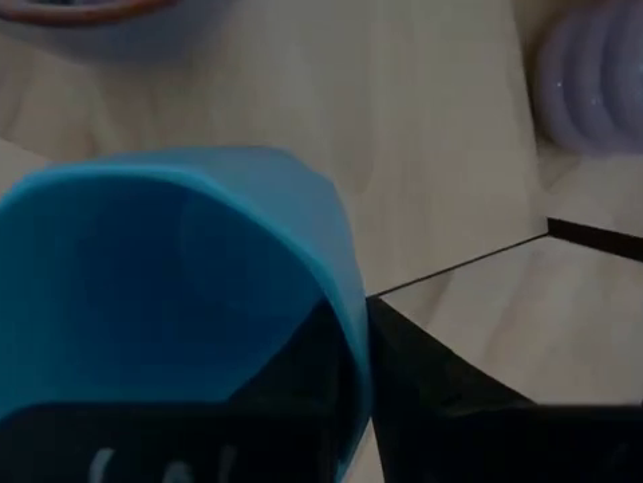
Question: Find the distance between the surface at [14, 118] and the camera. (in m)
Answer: 0.197 m

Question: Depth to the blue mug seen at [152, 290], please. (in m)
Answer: 0.146 m

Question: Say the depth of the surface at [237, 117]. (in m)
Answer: 0.179 m

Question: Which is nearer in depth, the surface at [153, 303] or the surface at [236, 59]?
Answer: The surface at [153, 303]

